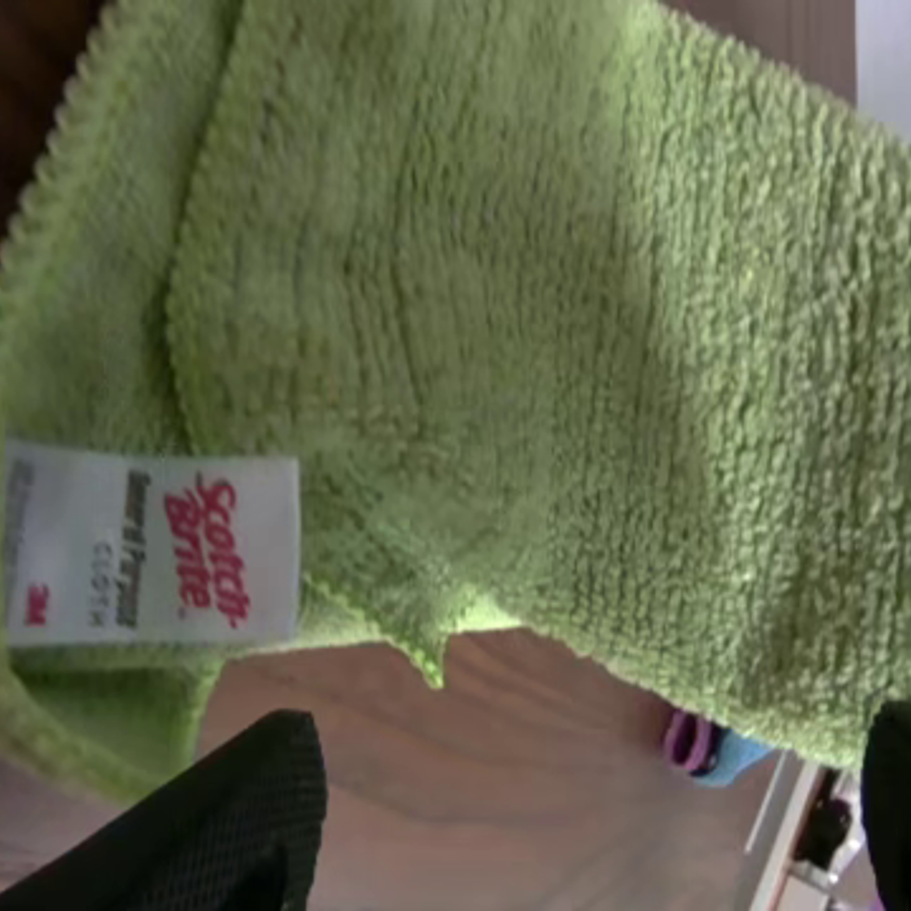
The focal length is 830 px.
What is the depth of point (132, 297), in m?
0.094
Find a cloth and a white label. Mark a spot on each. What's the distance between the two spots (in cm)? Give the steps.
Cloth: at (727, 408), depth ≈ 11.8 cm
White label: at (153, 542), depth ≈ 9.2 cm
Difference in the image plane ≈ 7.1 cm
Depth difference = 11.8 - 9.2 = 2.6 cm
Total distance = √(difference in the image plane² + depth difference²) = √(7.1² + 2.6²) = 7.6 cm
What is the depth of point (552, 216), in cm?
11.9
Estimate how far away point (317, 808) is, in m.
0.099
